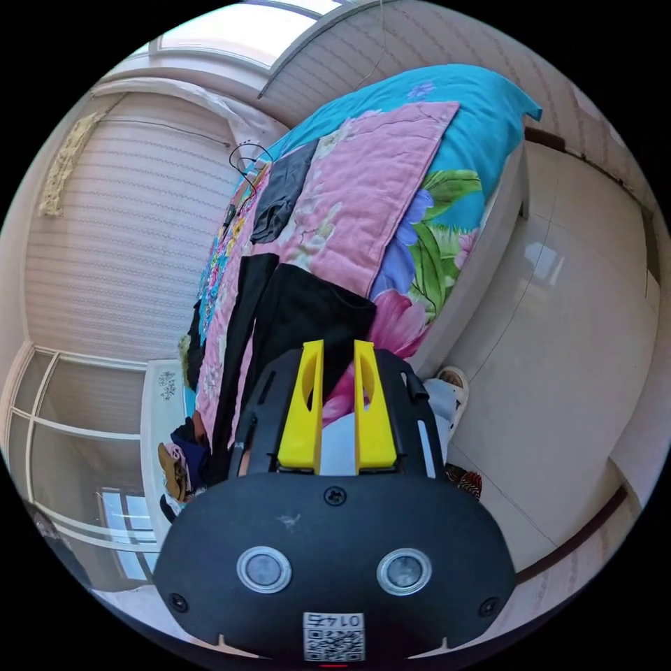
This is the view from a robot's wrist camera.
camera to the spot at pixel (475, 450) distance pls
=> 576 millimeters
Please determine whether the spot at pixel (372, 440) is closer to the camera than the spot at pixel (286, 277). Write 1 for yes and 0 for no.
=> 1
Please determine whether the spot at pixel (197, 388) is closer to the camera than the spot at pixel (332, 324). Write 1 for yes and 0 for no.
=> 0
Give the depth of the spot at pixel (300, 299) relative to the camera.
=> 337 millimeters
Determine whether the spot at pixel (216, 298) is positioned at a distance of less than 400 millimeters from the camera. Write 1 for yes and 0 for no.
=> 0
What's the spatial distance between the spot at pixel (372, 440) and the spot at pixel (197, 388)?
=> 1575 millimeters
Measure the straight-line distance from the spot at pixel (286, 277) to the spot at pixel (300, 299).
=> 73 millimeters
